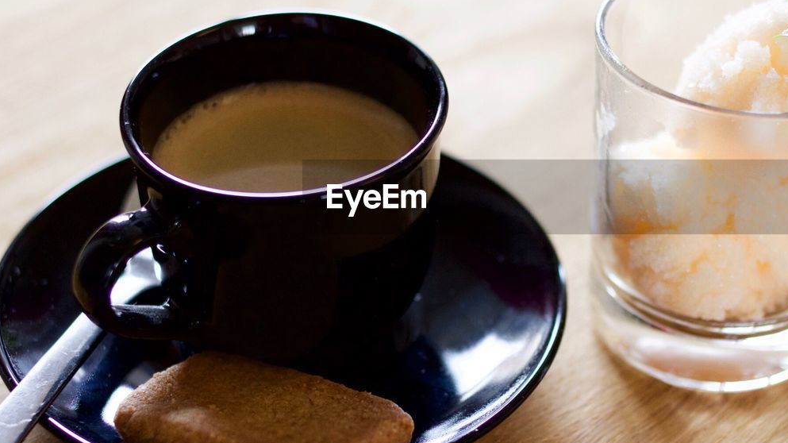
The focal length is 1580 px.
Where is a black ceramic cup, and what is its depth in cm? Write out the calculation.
Position in the image: (268, 235)
Endpoints: (167, 339), (390, 31)
Span in pixels = sqrt((390 - 167)^2 + (339 - 31)^2) = 380 px
Actual span ≈ 8.1 cm
Distance = focal length * actual span / span in pixels = 1580 * 8.1 / 380 = 33.7 cm
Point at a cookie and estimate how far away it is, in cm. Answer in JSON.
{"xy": [266, 425], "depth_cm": 31.2}
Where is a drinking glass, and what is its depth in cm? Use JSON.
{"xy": [718, 193], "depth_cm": 34.5}
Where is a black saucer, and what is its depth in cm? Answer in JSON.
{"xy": [418, 364], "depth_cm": 35.4}
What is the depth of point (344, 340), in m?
0.347
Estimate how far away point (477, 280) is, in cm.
37.9
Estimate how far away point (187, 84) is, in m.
0.358
